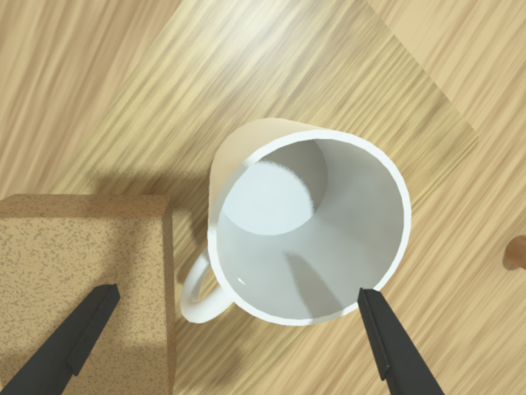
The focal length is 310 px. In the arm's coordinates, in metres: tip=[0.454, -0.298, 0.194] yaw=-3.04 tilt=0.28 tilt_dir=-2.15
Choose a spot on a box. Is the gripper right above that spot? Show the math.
Box: pixel (59, 268)
Going straight down, the gripper lands at: (227, 207)
Error right in the image ≈ -0.087 m
Error up in the image ≈ -0.016 m
Image right, in the arm's axes = (cos(yaw), sin(yaw)) = (cos(-3.04), sin(-3.04)) = (-0.995, -0.101)
Image up, in the arm's axes = (-sin(yaw), cos(yaw)) = (0.101, -0.995)
Move = error right × image right + error up × image up = -0.087 × (-0.995, -0.101) + (-0.016) × (0.101, -0.995) = (0.085, 0.025) m
Target = tip + move = (0.454, -0.298) + (0.085, 0.025) = (0.539, -0.273) m
Distance to move = √(0.085² + 0.025²) = 0.089 m
Lined up (within 0.02 m)? 0.089 ≥ 0.02, so no
